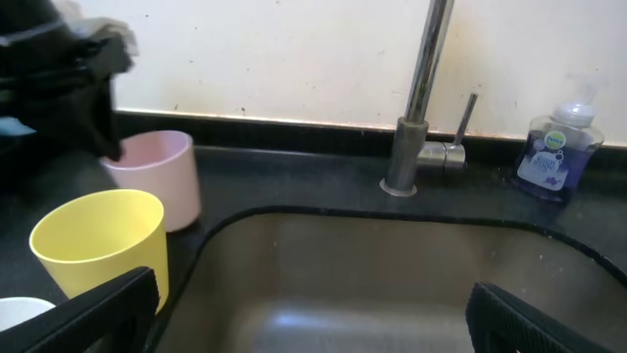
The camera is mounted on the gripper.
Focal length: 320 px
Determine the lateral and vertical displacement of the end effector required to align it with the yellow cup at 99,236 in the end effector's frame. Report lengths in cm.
16.5 cm to the left, then 7.8 cm down

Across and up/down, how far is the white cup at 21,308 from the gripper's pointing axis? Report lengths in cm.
22.0 cm to the left, then 12.2 cm down

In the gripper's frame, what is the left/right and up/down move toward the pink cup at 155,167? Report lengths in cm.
13.6 cm to the left, then 4.3 cm down

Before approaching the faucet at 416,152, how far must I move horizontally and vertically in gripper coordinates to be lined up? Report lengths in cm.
12.2 cm to the right, then 7.9 cm down

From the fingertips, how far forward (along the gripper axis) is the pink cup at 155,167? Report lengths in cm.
17.1 cm

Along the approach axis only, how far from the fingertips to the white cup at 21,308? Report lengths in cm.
9.1 cm

